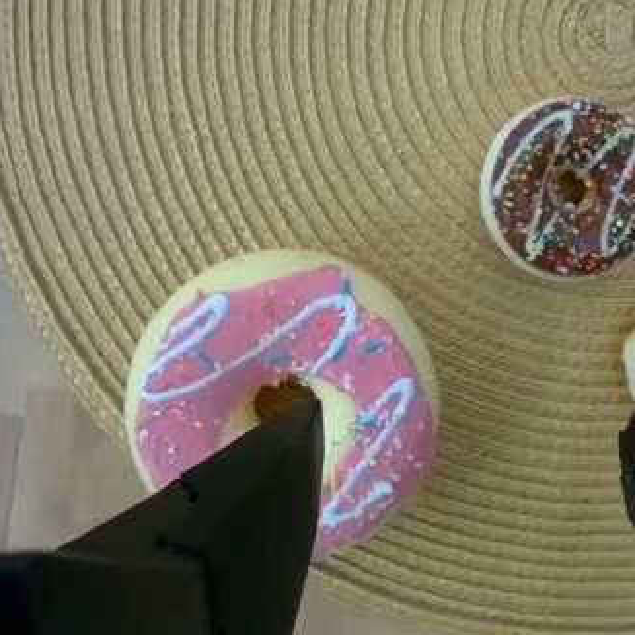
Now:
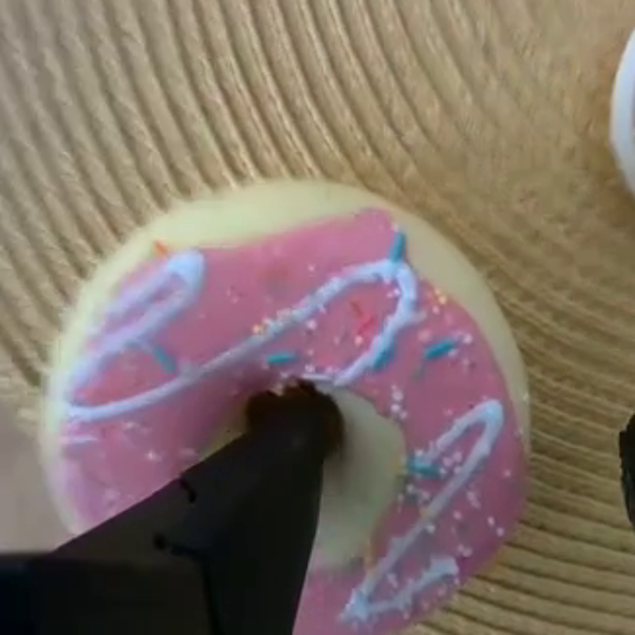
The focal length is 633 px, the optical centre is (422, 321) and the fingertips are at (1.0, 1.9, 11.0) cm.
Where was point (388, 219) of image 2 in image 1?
[339, 270]
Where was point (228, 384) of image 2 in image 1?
[244, 376]
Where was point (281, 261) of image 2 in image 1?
[274, 298]
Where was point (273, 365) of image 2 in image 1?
[271, 362]
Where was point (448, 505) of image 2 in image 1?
[382, 447]
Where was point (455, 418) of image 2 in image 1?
[383, 390]
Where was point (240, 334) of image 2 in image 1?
[251, 343]
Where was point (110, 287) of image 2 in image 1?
[171, 318]
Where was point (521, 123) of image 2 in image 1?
[428, 206]
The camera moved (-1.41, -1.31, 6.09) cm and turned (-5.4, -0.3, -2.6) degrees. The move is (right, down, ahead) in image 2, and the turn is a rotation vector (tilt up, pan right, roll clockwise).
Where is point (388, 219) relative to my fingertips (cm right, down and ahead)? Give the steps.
In image 1: (339, 270)
Lens distortion: small
Corrected for the turn = (339, 270) rotated by (5.4, 0.3, 2.6) degrees = (345, 206)
Disparity in x = 345 - 388 = -43 px
Pixels from centre = 345 - 422 = -77 px
Depth = (focal length * move right - pixels from centre * move ahead) / disparity = (633 * (-1.41) - (-77) * 6.09) / (-43) = (-892.53 - (-468.93)) / (-43) = -423.6 / (-43) = 9.9 cm
Right of the camera = (x - centre x) * depth / focal length = (388 - 422) * 9.9 / 633 = -0.5 cm
Down from the camera = (y - centre y) * depth / focal length = (219 - 321) * 9.9 / 633 = -1.6 cm
From the fingertips = (right, down, depth) - fingertips = (-0.5, -1.6, 9.9) - (1.0, 1.9, 11.0) = (-1.5, -3.5, -1.1) cm
If I closed now, would that point be between the fingertips? no
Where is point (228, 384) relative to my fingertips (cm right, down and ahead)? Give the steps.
In image 1: (244, 376)
Lens distortion: small
Corrected for the turn = (244, 376) rotated by (5.4, 0.3, 2.6) degrees = (247, 308)
Disparity in y = 308 - 384 = -76 px
Pixels from centre = 308 - 321 = -13 px
Depth = (focal length * move down - pixels from centre * move ahead) / disparity = (633 * (-1.31) - (-13) * 6.09) / (-76) = (-829.23 - (-79.17)) / (-76) = -750.06 / (-76) = 9.9 cm
Right of the camera = (x - centre x) * depth / focal length = (228 - 422) * 9.9 / 633 = -3.0 cm
Down from the camera = (y - centre y) * depth / focal length = (384 - 321) * 9.9 / 633 = 1.0 cm
From the fingertips = (right, down, depth) - fingertips = (-3.0, 1.0, 9.9) - (1.0, 1.9, 11.0) = (-4.0, -0.9, -1.1) cm
If I closed now, would that point be between the fingertips? maybe
